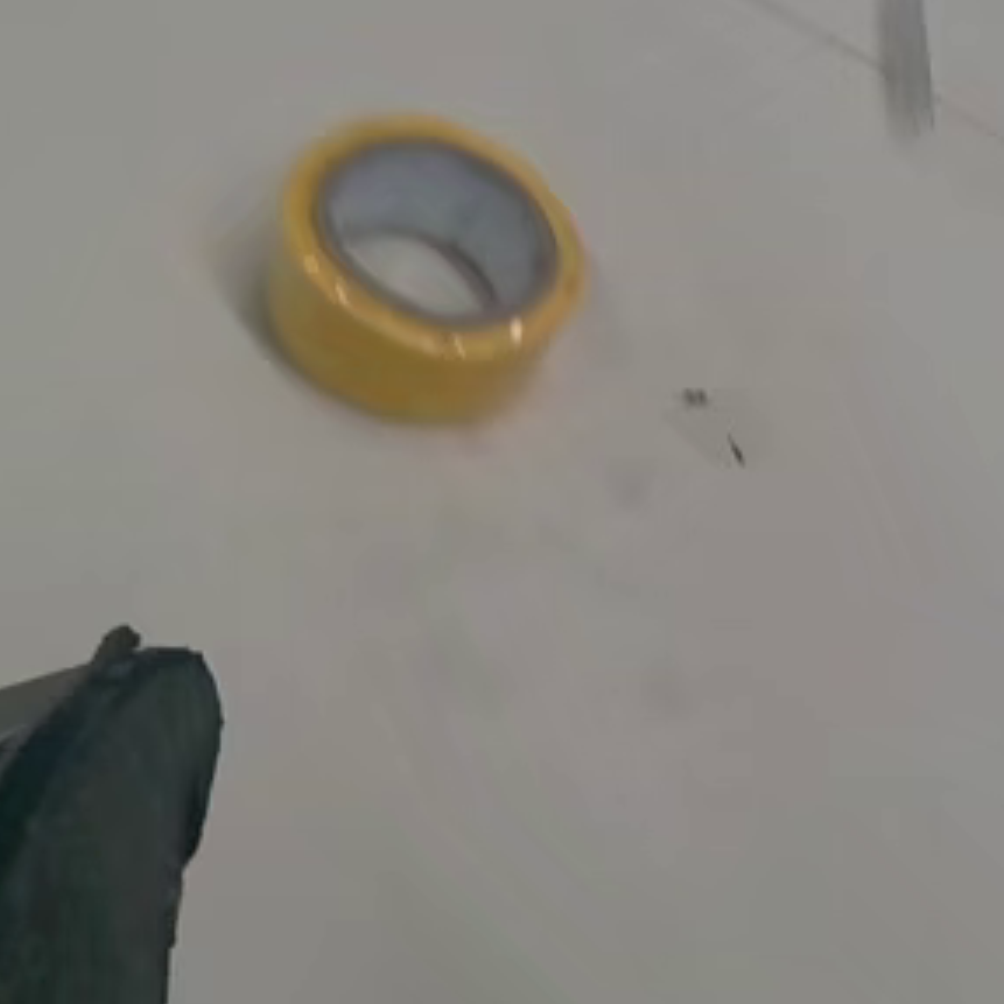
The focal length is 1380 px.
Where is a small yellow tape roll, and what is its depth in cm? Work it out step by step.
Pixel: (407, 176)
Edge pixels: (284, 204), (550, 337)
Size in the image = √((550 - 284)² + (337 - 204)²) = 297 px
True size ≈ 4.3 cm
Distance = focal length × true size / size in the image = 1380 × 4.3 / 297 = 20.0 cm
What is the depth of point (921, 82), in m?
0.32
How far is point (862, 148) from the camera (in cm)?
29.6
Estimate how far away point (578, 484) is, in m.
0.22
